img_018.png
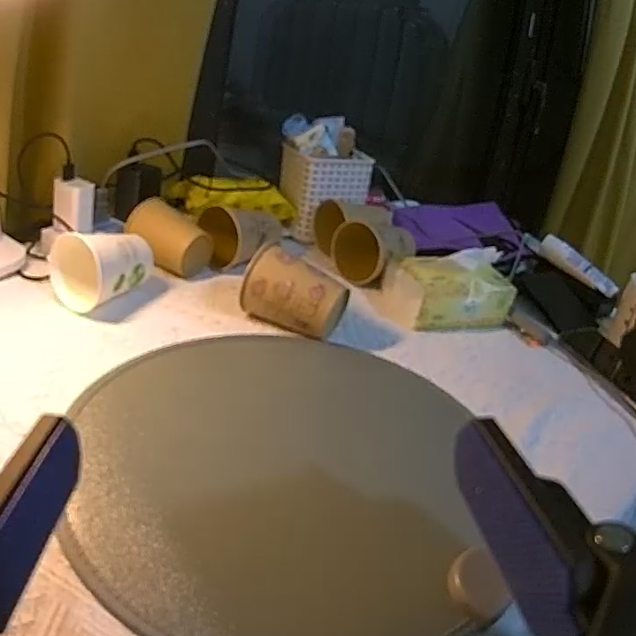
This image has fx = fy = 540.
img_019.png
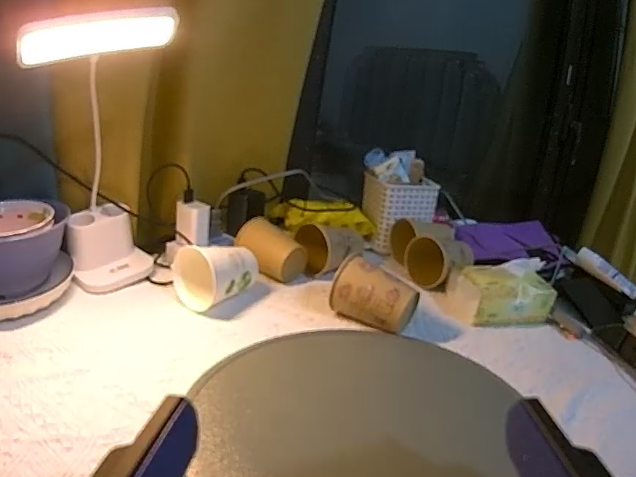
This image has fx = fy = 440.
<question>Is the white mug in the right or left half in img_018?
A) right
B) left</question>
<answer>B</answer>
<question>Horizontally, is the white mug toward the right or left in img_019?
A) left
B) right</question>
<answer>A</answer>
